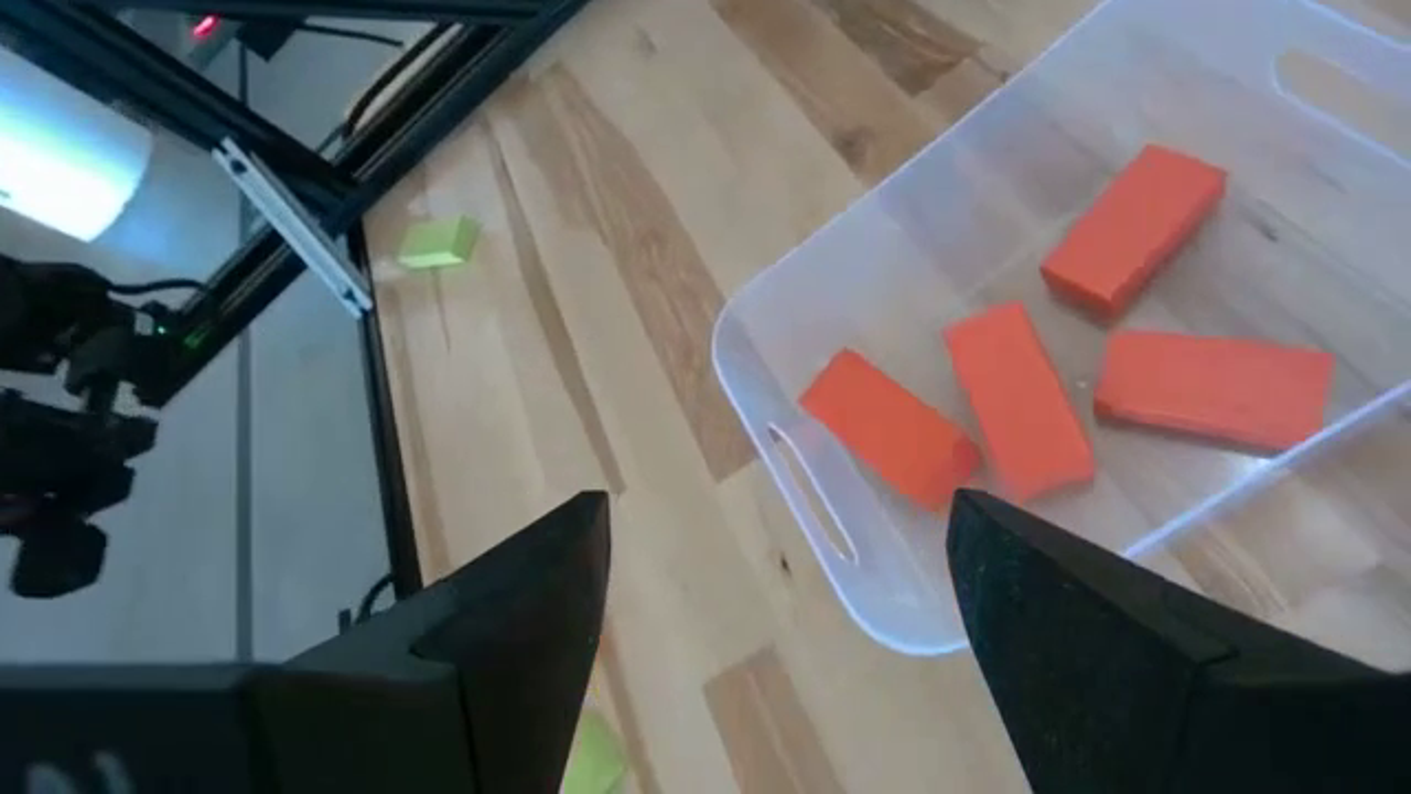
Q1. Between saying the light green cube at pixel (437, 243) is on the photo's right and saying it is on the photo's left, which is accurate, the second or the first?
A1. The second.

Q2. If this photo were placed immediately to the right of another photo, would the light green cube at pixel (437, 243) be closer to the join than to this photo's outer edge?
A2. Yes.

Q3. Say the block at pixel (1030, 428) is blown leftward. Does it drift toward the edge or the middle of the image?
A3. The middle.

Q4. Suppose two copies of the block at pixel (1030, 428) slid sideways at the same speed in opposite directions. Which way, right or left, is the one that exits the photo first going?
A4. Right.

